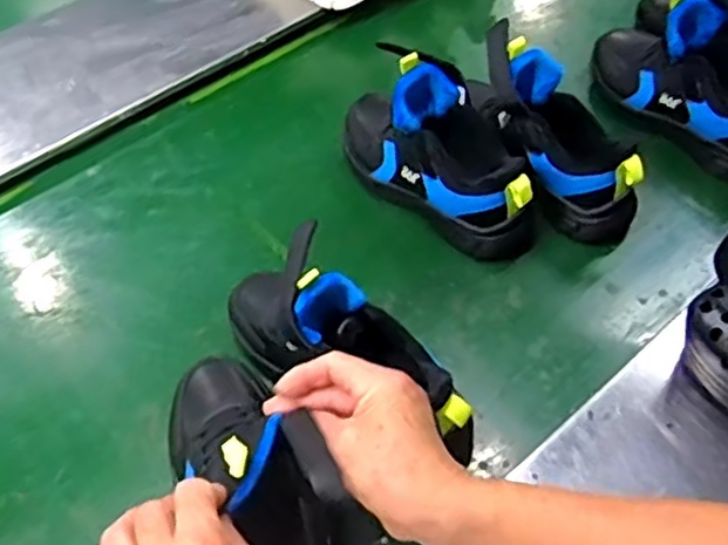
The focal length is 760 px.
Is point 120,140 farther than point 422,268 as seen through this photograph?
Yes

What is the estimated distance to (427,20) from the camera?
99.4 cm

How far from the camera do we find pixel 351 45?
95.8cm

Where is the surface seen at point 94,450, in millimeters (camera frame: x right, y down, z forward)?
(-216, 143, 627)

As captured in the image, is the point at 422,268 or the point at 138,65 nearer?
the point at 422,268

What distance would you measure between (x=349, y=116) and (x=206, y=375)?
331 mm

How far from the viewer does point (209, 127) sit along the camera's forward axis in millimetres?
883

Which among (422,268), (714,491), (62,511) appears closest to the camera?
(714,491)

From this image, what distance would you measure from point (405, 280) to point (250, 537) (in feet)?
0.954

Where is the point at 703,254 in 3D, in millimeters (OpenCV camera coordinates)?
(325, -17, 704)

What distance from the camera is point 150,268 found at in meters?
0.762

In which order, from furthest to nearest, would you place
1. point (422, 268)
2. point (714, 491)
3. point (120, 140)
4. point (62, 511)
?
point (120, 140)
point (422, 268)
point (62, 511)
point (714, 491)

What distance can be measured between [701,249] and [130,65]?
65.4 centimetres

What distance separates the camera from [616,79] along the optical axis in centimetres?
82.9

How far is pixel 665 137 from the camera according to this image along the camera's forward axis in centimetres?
77.5

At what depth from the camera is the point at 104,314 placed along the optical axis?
732mm

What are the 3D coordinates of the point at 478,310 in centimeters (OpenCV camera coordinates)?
(10.5, 3.4, 68.1)

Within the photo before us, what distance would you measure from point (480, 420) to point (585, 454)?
91 mm

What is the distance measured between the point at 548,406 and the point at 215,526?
0.998 ft

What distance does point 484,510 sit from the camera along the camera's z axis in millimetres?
416

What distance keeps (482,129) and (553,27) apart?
0.358 meters

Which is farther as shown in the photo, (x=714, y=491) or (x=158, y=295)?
(x=158, y=295)

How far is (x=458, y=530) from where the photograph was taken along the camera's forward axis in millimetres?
421
